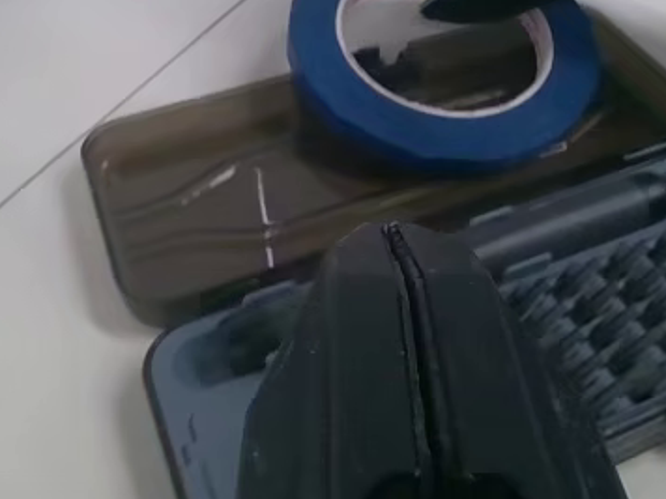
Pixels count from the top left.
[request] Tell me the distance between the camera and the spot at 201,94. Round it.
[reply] Approx. 11 inches.
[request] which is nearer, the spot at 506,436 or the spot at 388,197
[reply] The spot at 506,436.
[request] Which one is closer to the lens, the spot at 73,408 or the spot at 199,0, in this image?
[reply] The spot at 73,408.
